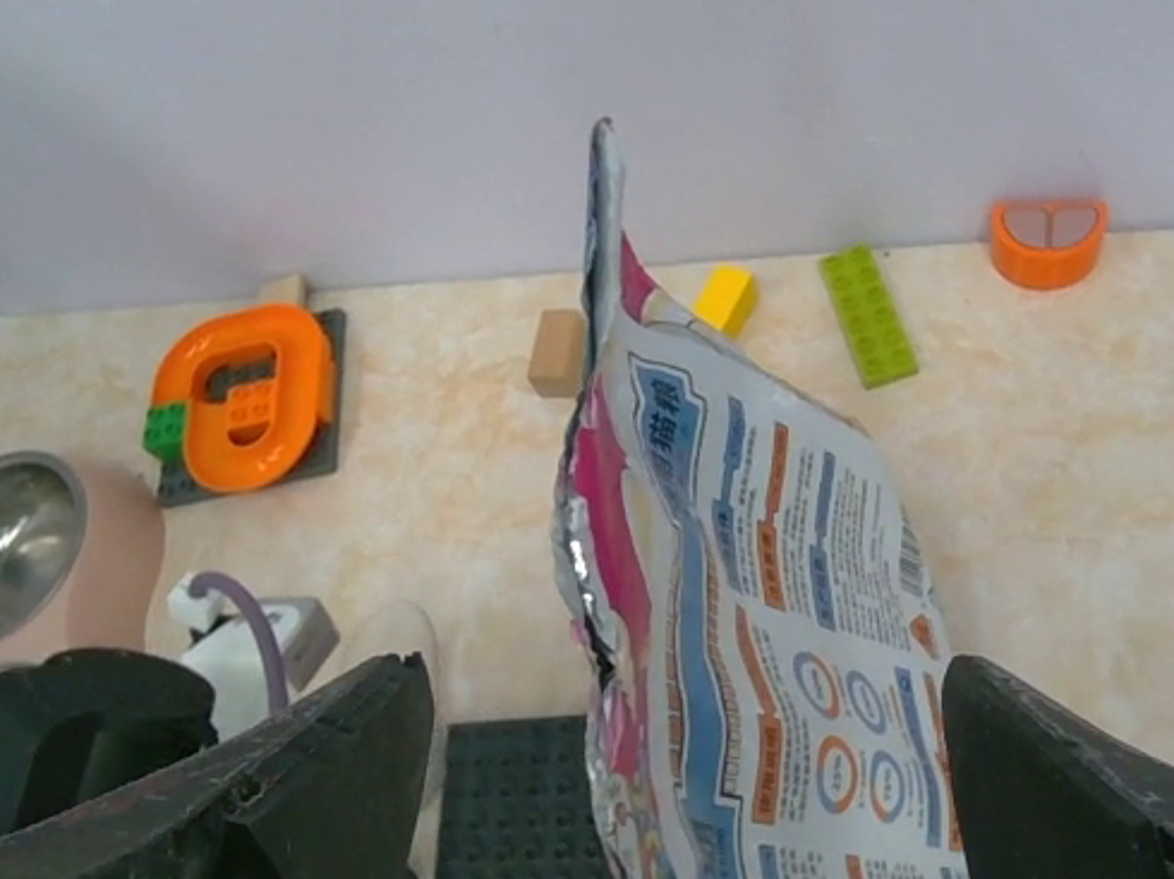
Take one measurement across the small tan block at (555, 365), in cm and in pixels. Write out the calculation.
Actual span ≈ 5.6 cm
Edge pixels: (551, 397), (564, 309)
Span in the image = √((564 - 551)² + (397 - 309)²) = 89 px
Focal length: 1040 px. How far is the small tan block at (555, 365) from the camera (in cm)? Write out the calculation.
Depth = focal length × actual span / span in the image = 1040 × 5.6 / 89 = 65.4 cm
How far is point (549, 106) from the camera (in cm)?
56.8
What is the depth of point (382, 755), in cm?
12.5
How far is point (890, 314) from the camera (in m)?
0.614
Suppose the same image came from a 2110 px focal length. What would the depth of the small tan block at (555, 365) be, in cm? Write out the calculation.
Depth = focal length × actual span / span in the image = 2110 × 5.6 / 89 = 132.8 cm
